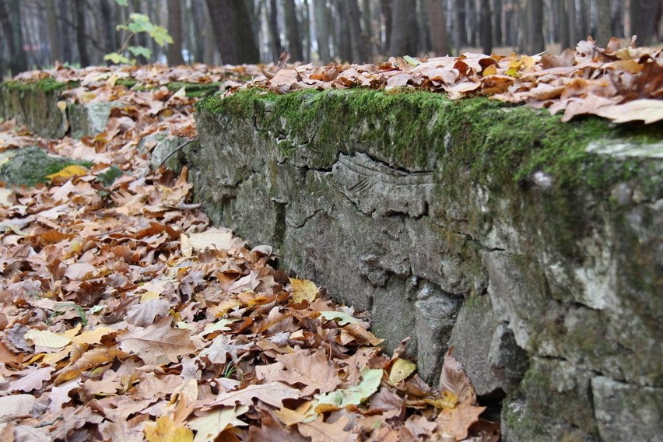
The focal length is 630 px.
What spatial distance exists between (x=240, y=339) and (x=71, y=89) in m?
6.50

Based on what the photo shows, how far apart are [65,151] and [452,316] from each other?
18.2 ft

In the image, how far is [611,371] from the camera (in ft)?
5.67

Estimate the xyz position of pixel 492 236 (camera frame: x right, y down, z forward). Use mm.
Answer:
(530, 52, 2080)

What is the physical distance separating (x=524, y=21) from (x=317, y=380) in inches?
763

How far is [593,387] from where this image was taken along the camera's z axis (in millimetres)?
1774

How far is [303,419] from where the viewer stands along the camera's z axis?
2.31 meters

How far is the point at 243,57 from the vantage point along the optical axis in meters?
9.55

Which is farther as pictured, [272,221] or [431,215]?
[272,221]

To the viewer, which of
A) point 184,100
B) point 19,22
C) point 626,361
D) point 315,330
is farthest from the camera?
point 19,22

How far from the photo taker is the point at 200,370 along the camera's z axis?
2.72 meters

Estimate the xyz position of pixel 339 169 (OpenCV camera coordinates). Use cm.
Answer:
(4, -25, 310)

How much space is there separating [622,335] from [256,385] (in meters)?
1.38

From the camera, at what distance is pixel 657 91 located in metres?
1.86

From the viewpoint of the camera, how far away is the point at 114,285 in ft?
12.5

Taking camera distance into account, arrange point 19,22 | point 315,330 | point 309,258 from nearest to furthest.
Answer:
point 315,330 < point 309,258 < point 19,22

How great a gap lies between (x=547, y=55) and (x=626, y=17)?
43890 millimetres

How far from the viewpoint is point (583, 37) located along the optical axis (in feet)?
76.2

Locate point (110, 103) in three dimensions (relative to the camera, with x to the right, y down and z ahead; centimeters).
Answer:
(-248, -132, 711)

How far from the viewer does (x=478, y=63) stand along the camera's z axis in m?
2.93

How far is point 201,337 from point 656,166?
2.17m

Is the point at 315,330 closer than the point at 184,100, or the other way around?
the point at 315,330
